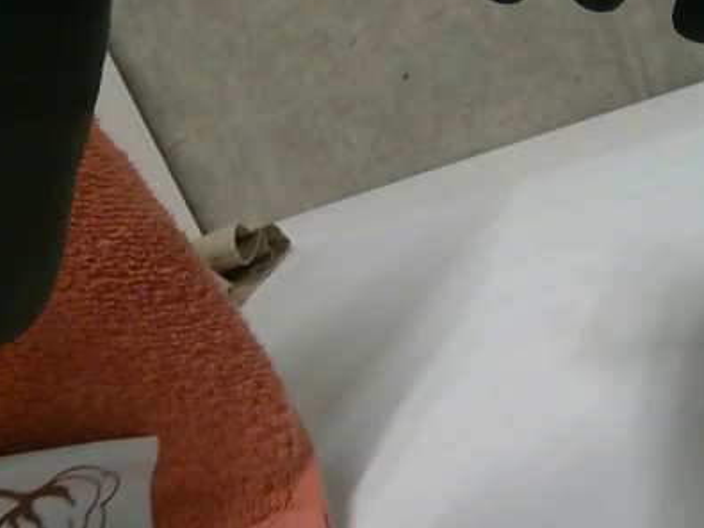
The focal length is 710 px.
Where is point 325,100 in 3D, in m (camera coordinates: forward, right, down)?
(0.769, -0.029, -0.179)

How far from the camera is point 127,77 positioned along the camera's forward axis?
0.89 meters

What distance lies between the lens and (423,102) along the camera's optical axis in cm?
71.4

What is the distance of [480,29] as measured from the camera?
65.0cm

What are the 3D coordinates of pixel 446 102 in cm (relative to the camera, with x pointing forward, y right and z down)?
(70.2, 9.5, -16.2)

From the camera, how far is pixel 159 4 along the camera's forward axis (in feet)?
2.66

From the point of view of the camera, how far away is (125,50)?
0.87 metres

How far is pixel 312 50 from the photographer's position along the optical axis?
0.75 meters

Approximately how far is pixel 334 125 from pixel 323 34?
0.325ft

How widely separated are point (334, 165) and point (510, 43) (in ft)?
0.82

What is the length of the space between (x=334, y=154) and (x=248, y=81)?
0.13m

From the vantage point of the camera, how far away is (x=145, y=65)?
34.21 inches

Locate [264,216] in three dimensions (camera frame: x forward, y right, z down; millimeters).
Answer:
(896, -110, -60)

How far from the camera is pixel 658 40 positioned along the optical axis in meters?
0.58

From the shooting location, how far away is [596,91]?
626 mm
